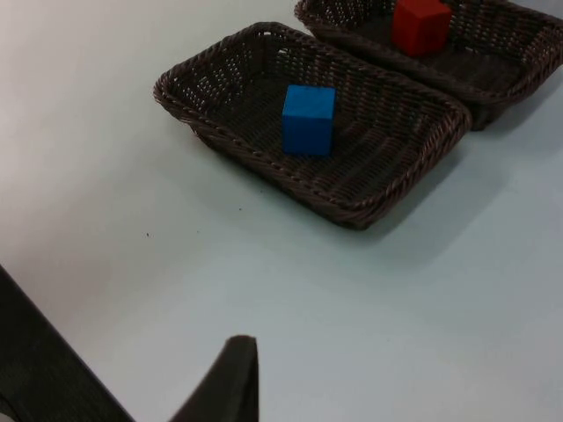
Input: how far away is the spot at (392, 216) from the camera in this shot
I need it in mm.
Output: The scene depth at the spot at (392, 216) is 517 millimeters.
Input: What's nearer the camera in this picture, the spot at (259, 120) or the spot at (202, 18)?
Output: Of the two, the spot at (259, 120) and the spot at (202, 18), the one nearest the camera is the spot at (259, 120).
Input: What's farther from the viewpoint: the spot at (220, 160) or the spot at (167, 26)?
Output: Looking at the spot at (220, 160) and the spot at (167, 26), the one further back is the spot at (167, 26).
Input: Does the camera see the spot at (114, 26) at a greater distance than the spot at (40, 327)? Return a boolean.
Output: true
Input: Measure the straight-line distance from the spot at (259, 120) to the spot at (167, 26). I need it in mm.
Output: The Euclidean distance from the spot at (259, 120) to the spot at (167, 26) measures 267 millimeters.
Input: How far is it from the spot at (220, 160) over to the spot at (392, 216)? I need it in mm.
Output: The segment joining the spot at (220, 160) and the spot at (392, 216) has a length of 193 millimeters.
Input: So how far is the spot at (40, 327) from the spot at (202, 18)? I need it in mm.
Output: The actual distance between the spot at (40, 327) and the spot at (202, 18) is close to 528 millimeters.
